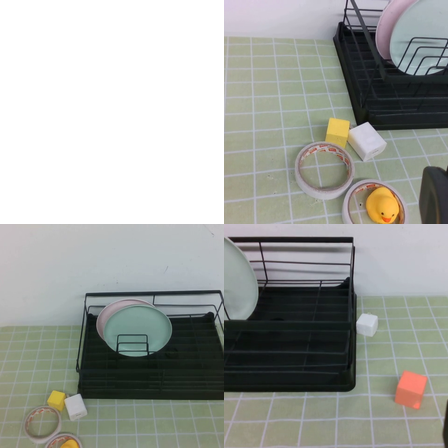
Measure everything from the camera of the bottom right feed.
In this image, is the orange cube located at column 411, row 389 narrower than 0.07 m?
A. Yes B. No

A.

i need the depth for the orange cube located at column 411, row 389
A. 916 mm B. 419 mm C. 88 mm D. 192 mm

B.

